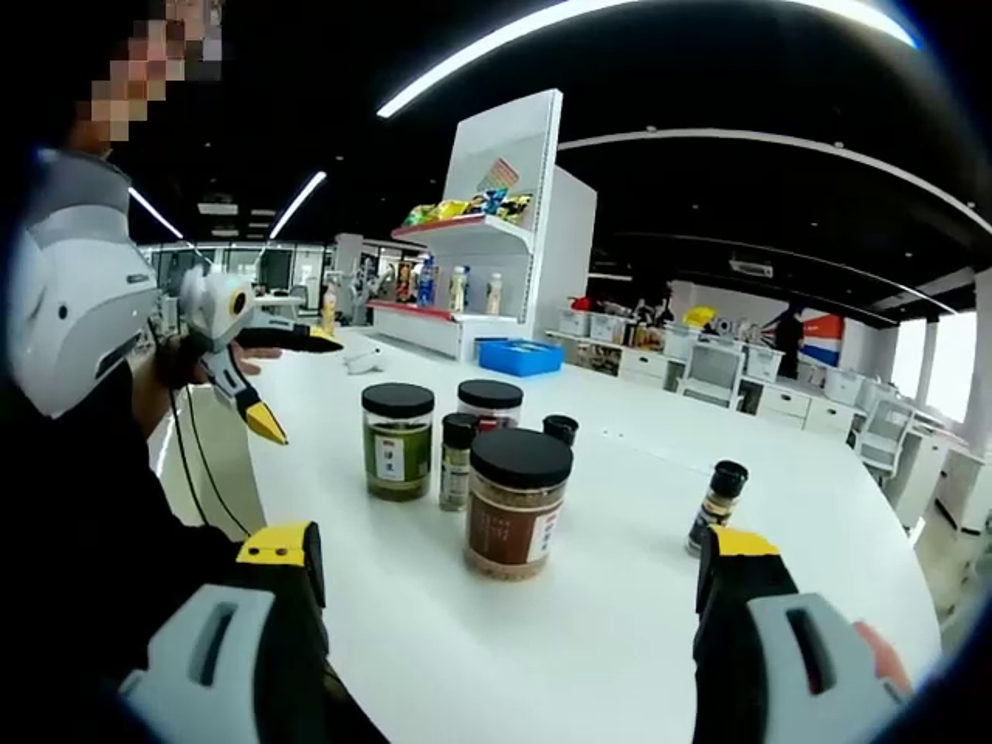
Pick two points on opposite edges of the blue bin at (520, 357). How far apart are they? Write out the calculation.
Actual size ≈ 32.2 cm
Opposite edges: (477, 354), (563, 361)
Size in pixels = sqrt((563 - 477)^2 + (361 - 354)^2) = 86 px
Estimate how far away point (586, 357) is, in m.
3.694
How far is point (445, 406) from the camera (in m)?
0.689
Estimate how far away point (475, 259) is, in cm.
145.5
